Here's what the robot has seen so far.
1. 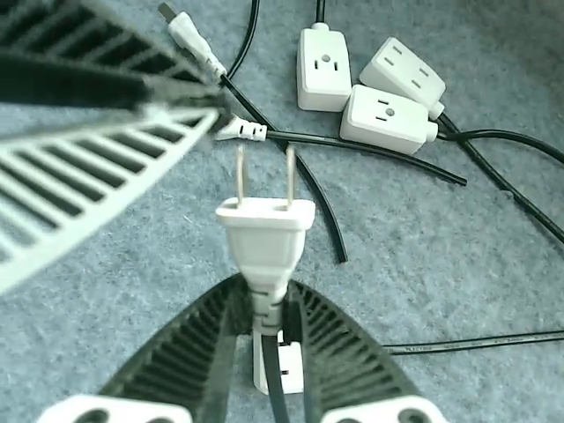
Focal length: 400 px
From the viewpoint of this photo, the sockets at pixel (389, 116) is twenty-three centimetres away.
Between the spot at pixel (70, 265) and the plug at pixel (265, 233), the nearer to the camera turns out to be the plug at pixel (265, 233).
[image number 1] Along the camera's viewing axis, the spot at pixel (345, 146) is twenty-three centimetres out.
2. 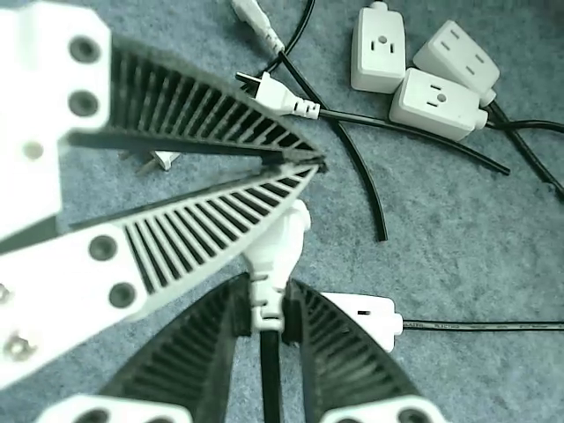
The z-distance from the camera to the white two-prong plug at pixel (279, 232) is twelve centimetres.
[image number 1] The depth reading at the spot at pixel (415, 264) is twenty-two centimetres.
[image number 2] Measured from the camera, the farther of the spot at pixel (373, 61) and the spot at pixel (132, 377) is the spot at pixel (373, 61).
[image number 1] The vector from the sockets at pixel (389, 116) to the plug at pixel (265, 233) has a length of sixteen centimetres.
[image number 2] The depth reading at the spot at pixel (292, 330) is eleven centimetres.
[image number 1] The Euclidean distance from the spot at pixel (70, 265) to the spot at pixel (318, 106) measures sixteen centimetres.
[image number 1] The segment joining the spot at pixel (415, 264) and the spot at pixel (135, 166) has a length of nineteen centimetres.
